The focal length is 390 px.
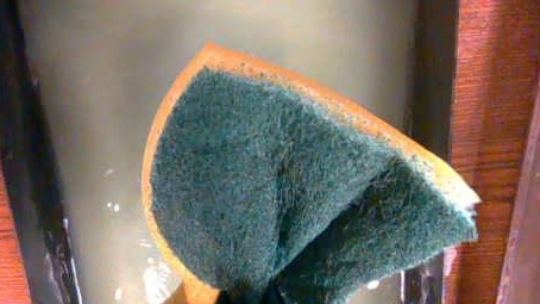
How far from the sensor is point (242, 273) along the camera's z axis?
0.089 meters

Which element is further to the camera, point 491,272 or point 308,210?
point 491,272

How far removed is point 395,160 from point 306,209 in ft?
0.079

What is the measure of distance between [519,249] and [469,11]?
5.11 inches

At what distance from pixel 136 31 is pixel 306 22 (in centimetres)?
8.0

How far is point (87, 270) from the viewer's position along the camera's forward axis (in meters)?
0.203

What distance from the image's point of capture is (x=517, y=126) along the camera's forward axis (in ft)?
0.663

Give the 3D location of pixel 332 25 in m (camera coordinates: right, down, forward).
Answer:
(0.029, -0.059, 0.184)

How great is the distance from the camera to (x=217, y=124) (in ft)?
0.288

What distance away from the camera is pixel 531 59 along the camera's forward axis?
196 millimetres

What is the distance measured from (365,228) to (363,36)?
0.385ft

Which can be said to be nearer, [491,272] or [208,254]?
[208,254]

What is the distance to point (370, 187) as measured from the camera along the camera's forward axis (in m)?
0.094

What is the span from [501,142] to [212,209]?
175 mm

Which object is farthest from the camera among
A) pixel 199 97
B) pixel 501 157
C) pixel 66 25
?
pixel 501 157

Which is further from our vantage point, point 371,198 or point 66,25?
point 66,25

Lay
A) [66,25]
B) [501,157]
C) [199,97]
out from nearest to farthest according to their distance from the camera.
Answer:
[199,97], [66,25], [501,157]

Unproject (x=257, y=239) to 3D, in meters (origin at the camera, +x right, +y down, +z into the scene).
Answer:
(-0.003, 0.020, 0.090)

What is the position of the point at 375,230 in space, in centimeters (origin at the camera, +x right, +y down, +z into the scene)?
(2.6, 1.9, 9.5)

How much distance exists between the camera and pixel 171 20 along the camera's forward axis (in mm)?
182

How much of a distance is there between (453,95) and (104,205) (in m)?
0.173

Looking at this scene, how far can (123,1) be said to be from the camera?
0.179 m

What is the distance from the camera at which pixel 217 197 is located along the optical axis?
0.090 m
